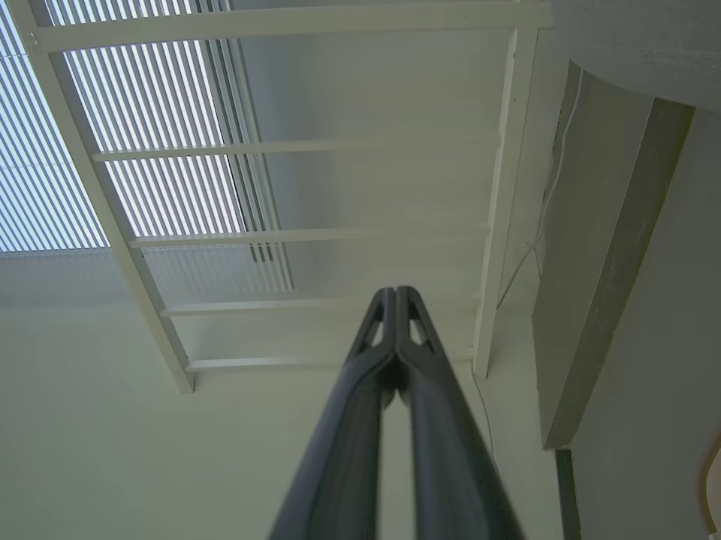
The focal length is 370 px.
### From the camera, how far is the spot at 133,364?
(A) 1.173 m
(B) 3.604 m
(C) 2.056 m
(A)

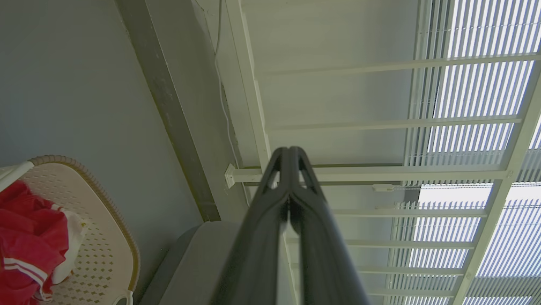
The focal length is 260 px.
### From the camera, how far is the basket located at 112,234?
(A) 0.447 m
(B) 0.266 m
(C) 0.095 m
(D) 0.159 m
(A)

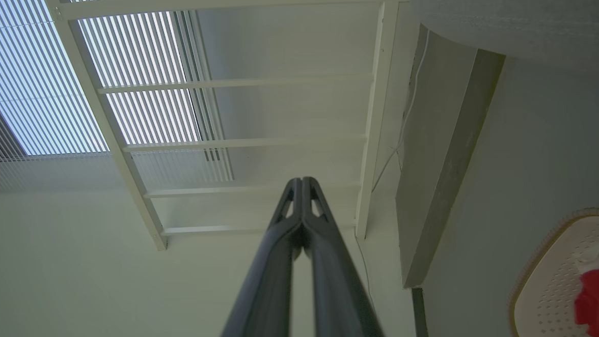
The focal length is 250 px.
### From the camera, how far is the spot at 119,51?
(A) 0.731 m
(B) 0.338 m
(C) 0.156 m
(A)

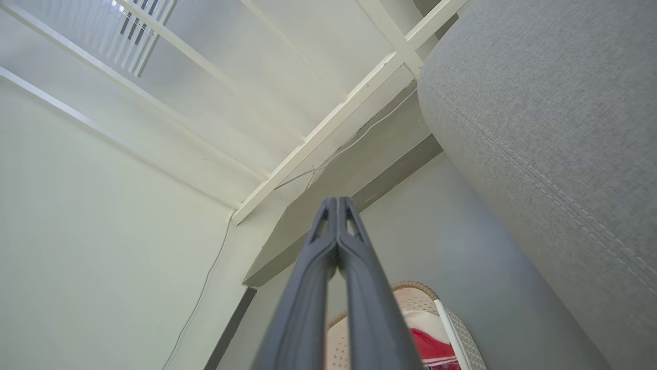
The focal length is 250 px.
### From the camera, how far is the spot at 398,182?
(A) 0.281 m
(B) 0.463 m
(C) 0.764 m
(C)

